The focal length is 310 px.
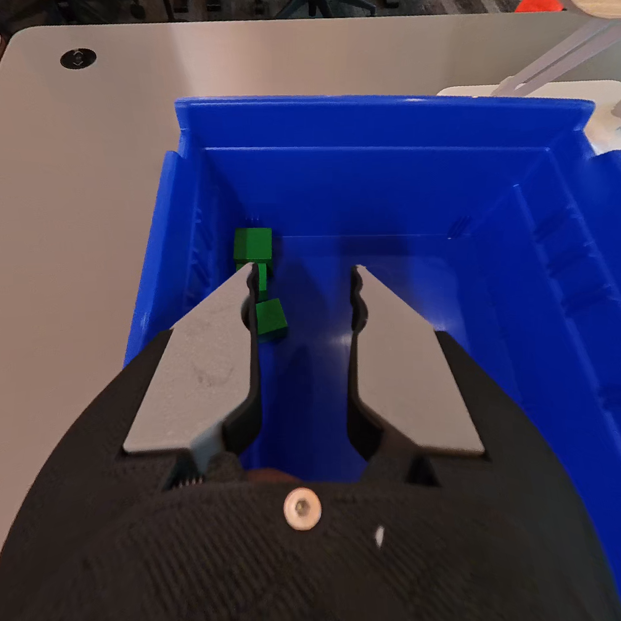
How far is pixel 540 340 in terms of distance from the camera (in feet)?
0.613

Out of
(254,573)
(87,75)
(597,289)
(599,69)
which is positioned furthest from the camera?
(599,69)

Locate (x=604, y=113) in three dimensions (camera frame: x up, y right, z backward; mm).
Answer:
(194, 289, -296)

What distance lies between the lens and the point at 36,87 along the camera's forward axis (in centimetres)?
28.5

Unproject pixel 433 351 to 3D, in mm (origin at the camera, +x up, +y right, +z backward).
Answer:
(-11, 34, -87)

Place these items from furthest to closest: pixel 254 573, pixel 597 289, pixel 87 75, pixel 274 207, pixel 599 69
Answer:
pixel 599 69, pixel 87 75, pixel 274 207, pixel 597 289, pixel 254 573

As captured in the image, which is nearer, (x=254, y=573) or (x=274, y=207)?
(x=254, y=573)

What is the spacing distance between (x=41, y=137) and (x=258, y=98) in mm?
249

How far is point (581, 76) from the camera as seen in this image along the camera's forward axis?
1.074 feet

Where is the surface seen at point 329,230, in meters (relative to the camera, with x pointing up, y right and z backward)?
(0.062, 0.014, -0.231)

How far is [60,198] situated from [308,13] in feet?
6.631

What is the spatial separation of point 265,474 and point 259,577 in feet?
0.464

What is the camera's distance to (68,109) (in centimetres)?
27.6

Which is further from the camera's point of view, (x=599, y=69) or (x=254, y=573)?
(x=599, y=69)

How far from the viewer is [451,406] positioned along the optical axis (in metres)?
0.072

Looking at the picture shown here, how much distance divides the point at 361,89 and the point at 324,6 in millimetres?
1705

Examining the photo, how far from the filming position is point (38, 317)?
0.206m

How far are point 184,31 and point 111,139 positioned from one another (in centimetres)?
17.4

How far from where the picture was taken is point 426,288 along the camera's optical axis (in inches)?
8.92

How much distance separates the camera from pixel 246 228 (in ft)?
0.679

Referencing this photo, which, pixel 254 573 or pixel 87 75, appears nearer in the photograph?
pixel 254 573

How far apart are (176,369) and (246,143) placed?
5.33 inches

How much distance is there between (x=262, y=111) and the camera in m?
0.148
